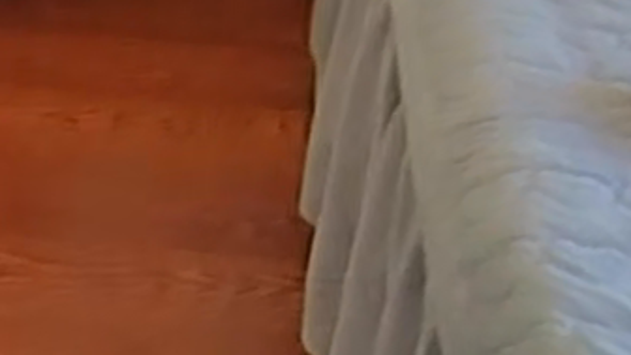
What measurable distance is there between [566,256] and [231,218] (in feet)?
2.561

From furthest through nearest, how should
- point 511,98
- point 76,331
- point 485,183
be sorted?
point 76,331
point 511,98
point 485,183

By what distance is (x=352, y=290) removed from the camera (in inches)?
34.73

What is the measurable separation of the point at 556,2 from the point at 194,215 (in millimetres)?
570

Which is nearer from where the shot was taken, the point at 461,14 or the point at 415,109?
the point at 415,109

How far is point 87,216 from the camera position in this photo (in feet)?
4.453

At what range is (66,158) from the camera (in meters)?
1.460

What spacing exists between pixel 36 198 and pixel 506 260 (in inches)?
34.06

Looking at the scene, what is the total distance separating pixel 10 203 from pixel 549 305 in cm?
90.8

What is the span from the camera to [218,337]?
3.932 ft

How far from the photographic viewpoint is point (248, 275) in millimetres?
1260

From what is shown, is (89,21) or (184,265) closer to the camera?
(184,265)

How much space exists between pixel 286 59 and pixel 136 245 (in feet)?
1.178

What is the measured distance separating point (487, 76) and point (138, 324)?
21.97 inches

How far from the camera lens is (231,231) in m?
1.331

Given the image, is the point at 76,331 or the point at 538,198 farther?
the point at 76,331

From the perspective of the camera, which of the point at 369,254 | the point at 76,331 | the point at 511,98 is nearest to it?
the point at 511,98

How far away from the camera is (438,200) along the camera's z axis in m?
0.708

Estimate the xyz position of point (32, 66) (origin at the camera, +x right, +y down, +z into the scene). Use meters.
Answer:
(-0.349, -0.137, 1.592)

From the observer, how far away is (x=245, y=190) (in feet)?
4.549

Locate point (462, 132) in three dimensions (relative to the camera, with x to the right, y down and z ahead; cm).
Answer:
(8.2, -2.5, 72.8)

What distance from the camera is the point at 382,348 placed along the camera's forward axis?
0.787m

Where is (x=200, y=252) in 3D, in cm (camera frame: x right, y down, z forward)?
(-11.5, 7.5, 129.8)
